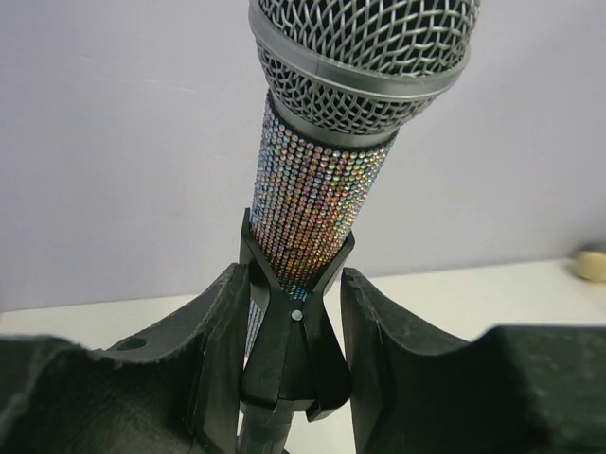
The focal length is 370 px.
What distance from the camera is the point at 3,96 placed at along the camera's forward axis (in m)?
0.257

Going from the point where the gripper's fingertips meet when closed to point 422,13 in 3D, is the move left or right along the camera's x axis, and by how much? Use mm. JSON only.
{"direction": "right", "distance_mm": 26}

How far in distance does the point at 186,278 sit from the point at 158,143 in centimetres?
16.0

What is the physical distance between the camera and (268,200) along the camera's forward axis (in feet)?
0.383

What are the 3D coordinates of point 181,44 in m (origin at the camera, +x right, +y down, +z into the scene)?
(-0.092, -0.138, 0.276)

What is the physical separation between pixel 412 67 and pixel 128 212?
0.322m

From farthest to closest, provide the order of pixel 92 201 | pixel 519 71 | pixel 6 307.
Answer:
pixel 519 71, pixel 6 307, pixel 92 201

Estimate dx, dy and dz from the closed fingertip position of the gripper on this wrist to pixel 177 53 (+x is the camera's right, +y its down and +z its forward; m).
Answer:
(-0.092, -0.151, 0.129)

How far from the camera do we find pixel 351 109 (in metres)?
0.084

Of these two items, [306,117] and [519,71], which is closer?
[306,117]

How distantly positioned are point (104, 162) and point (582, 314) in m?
0.655

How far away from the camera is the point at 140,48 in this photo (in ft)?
0.879

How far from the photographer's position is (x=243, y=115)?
325 millimetres

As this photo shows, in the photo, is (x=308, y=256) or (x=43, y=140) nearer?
(x=308, y=256)

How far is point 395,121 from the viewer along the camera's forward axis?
0.292 ft

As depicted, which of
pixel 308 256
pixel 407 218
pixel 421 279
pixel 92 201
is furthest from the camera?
pixel 421 279

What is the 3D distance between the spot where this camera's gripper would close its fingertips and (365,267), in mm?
367

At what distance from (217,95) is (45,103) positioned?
124 millimetres

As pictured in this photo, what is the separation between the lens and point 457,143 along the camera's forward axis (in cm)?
43.0

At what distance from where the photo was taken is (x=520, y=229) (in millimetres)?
584

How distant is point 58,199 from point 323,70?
0.316 metres

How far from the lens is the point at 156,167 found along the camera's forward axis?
325 mm

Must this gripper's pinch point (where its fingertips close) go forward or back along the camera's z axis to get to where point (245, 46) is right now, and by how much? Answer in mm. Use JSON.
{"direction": "forward", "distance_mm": 142}

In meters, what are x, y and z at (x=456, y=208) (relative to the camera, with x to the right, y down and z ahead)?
(0.206, -0.028, 0.500)

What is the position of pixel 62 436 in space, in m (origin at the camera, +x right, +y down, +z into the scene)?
(-0.019, 0.016, 0.029)

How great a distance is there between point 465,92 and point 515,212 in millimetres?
248

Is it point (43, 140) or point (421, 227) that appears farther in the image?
point (421, 227)
